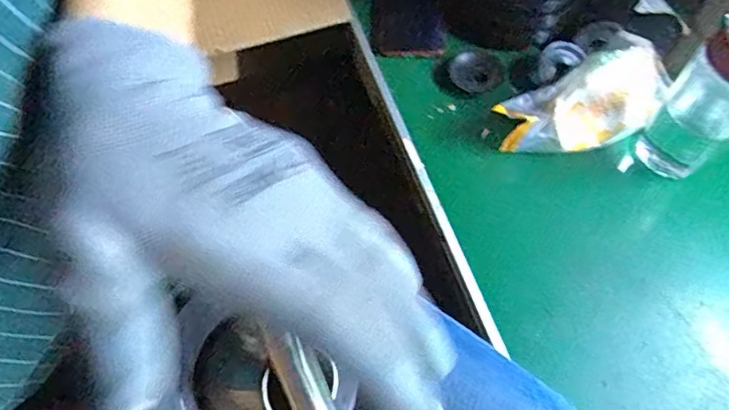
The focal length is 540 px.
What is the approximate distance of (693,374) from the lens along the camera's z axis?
461mm

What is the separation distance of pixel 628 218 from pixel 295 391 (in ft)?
1.403

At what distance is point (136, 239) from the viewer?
16.9cm

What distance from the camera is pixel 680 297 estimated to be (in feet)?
1.630

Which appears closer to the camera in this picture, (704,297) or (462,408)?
(462,408)

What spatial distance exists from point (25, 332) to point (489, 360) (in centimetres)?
25.8

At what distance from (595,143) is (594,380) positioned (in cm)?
22.7

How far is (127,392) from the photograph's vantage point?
13.8 centimetres

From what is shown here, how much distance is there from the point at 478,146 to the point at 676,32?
0.295m

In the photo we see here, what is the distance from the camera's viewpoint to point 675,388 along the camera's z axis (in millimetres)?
453

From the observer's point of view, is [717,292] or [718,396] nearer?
[718,396]

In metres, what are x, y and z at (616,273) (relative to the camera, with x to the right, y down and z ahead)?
(0.241, 0.066, 0.513)

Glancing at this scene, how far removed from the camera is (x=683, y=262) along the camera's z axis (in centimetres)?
51.1

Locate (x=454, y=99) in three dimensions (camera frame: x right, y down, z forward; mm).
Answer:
(101, -119, 604)

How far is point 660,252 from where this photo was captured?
20.32 inches

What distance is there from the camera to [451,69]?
0.607 m

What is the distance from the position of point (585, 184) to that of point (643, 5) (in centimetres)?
25.9

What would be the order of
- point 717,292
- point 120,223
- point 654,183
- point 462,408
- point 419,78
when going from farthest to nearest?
point 419,78 → point 654,183 → point 717,292 → point 462,408 → point 120,223

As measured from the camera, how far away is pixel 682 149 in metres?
0.541

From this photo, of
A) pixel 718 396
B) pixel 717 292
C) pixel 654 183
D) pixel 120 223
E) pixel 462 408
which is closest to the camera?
pixel 120 223

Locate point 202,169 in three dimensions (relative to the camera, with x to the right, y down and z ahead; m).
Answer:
(-0.056, -0.012, 0.185)

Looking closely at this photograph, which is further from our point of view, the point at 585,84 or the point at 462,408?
the point at 585,84

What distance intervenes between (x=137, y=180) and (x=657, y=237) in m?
0.501
